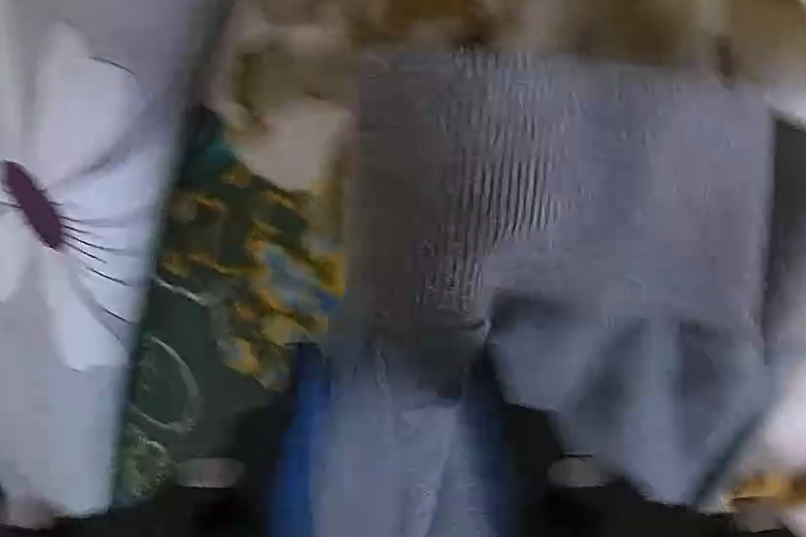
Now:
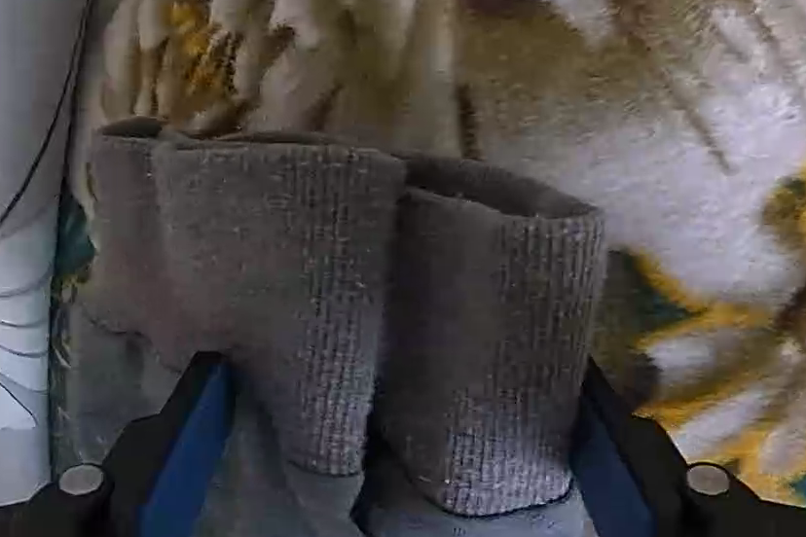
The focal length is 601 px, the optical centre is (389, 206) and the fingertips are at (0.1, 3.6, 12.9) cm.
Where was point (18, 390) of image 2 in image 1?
[117, 324]
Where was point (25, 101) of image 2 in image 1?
[187, 0]
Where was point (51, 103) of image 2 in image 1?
[206, 4]
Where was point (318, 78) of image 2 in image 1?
[582, 12]
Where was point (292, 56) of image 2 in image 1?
out of view
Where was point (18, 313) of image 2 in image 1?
[131, 238]
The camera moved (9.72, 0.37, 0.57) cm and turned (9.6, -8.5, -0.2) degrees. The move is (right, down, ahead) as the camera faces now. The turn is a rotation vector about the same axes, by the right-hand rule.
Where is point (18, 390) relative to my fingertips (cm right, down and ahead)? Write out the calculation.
Same point in image 1: (117, 324)
Lens distortion: too large to triangulate
Depth ≈ 24.7 cm
Right of the camera ≈ -18.5 cm
Down from the camera ≈ 9.2 cm
From the fingertips = (right, down, depth) - fingertips = (-18.5, 9.2, 24.7) - (0.1, 3.6, 12.9) = (-18.6, 5.6, 11.8) cm
Between the fingers? no
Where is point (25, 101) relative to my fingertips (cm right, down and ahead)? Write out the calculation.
Same point in image 1: (187, 0)
Lens distortion: too large to triangulate
Depth ≈ 19.5 cm
Right of the camera ≈ -13.8 cm
Down from the camera ≈ -4.0 cm
From the fingertips = (right, down, depth) - fingertips = (-13.8, -4.0, 19.5) - (0.1, 3.6, 12.9) = (-13.9, -7.6, 6.6) cm
Between the fingers? no
